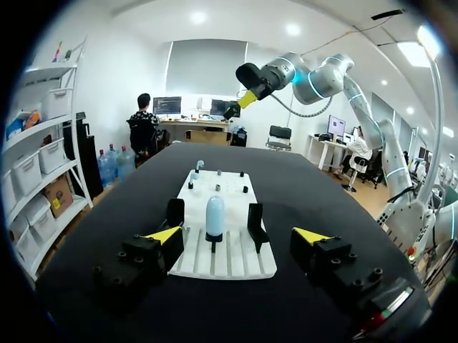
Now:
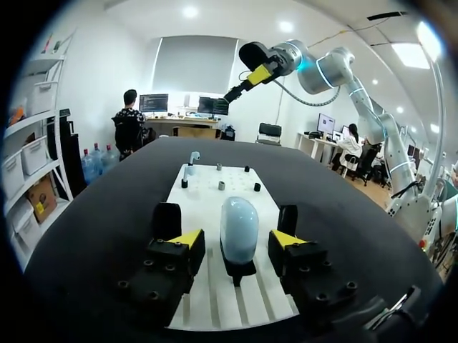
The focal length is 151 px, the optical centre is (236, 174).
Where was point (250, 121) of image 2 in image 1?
[261, 123]
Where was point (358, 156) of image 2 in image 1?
[368, 158]
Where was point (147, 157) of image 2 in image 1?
[161, 163]
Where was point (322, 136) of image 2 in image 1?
[332, 139]
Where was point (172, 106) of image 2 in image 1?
[186, 108]
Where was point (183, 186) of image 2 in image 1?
[189, 187]
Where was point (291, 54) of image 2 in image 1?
[283, 70]
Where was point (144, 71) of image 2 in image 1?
[156, 75]
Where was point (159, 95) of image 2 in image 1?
[173, 98]
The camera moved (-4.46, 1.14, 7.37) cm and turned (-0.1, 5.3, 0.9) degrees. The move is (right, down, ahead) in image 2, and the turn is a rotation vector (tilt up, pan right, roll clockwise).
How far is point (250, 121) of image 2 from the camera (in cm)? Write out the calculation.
In image 1: (261, 123)
Lens distortion: small
Without the rotation = (261, 123) rotated by (0.1, -5.3, -0.9) degrees = (246, 123)
Disparity in x = 246 − 250 = -4 px, too small to triangulate
Estimated depth ≈ 272.3 cm
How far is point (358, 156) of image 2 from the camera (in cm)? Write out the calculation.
In image 1: (368, 158)
Lens distortion: too large to triangulate
Estimated depth ≈ 186.1 cm
